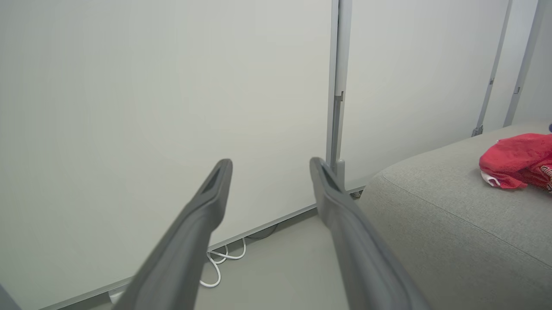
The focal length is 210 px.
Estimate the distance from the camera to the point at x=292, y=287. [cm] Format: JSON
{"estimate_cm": 61.0}
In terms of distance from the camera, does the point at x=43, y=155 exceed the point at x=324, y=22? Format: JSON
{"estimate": false}
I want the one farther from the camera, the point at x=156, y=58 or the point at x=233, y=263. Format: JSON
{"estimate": "point at x=233, y=263"}
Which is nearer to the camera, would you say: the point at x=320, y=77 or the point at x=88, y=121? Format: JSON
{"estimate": "point at x=88, y=121"}
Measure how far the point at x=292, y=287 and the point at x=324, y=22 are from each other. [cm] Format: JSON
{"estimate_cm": 78.8}
